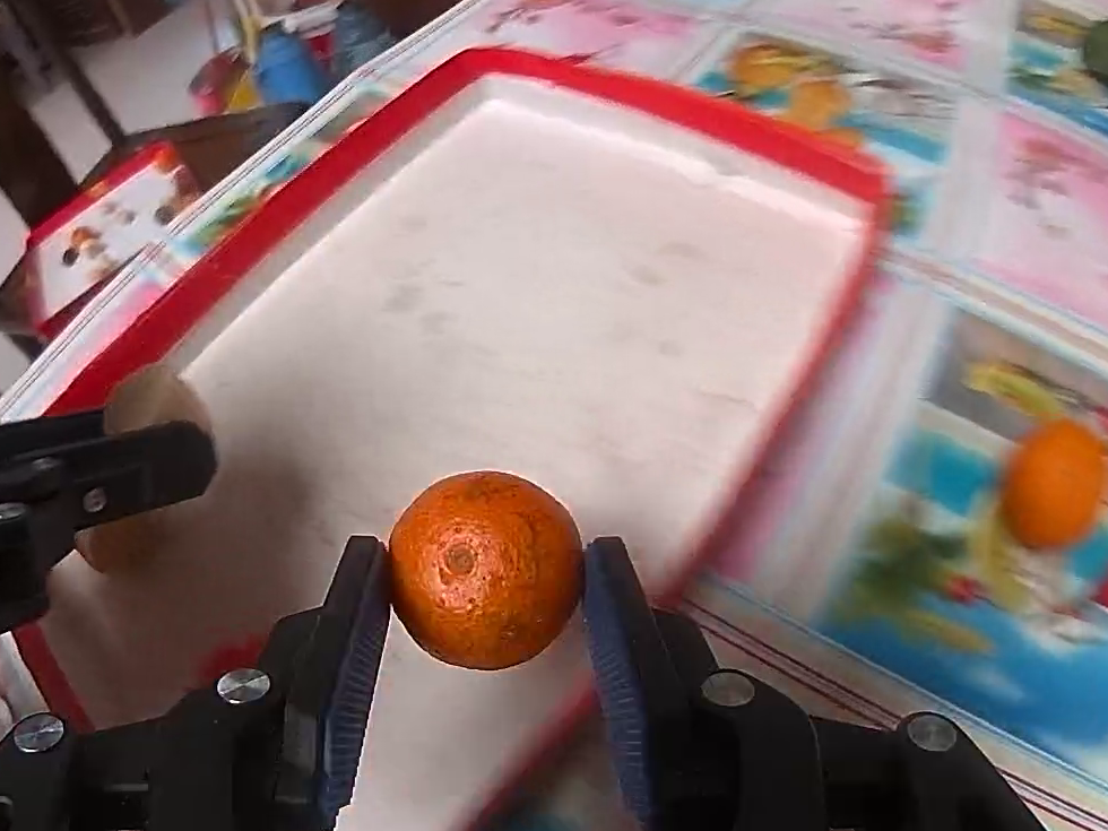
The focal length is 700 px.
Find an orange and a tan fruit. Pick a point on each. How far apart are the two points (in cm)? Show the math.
Orange: at (486, 568), depth ~ 11.1 cm
Tan fruit: at (150, 401), depth ~ 16.6 cm
Difference across the image ~ 8.9 cm
Depth difference = 16.6 - 11.1 = 5.5 cm
Distance = sqrt(difference across the image**2 + depth difference**2) = sqrt(8.9**2 + 5.5**2) = 10.5 cm
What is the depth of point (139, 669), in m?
0.181
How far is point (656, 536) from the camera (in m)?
0.175
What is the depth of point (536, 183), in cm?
27.0
